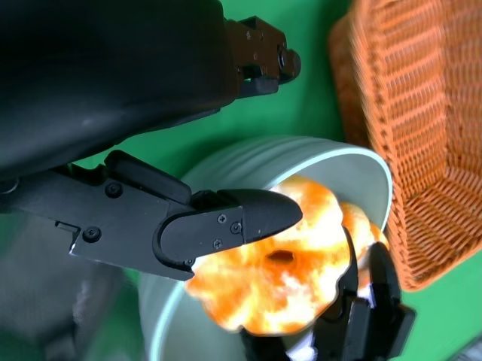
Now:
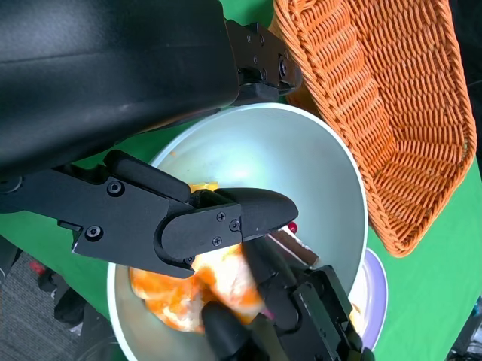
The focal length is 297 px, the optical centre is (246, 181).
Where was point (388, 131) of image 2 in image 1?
[442, 154]
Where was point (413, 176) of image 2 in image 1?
[453, 210]
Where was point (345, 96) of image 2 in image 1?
[404, 109]
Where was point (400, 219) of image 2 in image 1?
[422, 253]
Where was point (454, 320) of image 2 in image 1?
[448, 347]
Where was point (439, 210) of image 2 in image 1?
[468, 255]
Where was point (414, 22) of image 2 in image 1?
out of view
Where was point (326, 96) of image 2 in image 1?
[379, 120]
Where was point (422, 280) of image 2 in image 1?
[427, 305]
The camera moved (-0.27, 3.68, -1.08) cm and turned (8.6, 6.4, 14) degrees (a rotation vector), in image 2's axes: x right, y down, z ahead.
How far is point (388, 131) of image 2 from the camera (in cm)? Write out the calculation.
Same point in image 1: (442, 154)
Lens distortion: small
With the camera's turn undone = (442, 154) rotated by (-8.6, -6.4, -14) degrees = (390, 159)
Parallax in y = 159 - 131 = 28 px
Pixels from centre = 159 - 181 = -22 px
Depth = (focal length * move down - pixels from centre * move ahead) / parallax = (297 * 3.68 - (-22) * (-1.08)) / 28 = (1092.96 - 23.76) / 28 = 1069.2 / 28 = 38.2 cm
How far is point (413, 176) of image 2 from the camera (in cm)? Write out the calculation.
Same point in image 1: (453, 210)
Lens distortion: small
With the camera's turn undone = (453, 210) rotated by (-8.6, -6.4, -14) degrees = (416, 207)
Parallax in y = 207 - 176 = 31 px
Pixels from centre = 207 - 181 = 26 px
Depth = (focal length * move down - pixels from centre * move ahead) / parallax = (297 * 3.68 - 26 * (-1.08)) / 31 = (1092.96 - (-28.08)) / 31 = 1121.04 / 31 = 36.2 cm
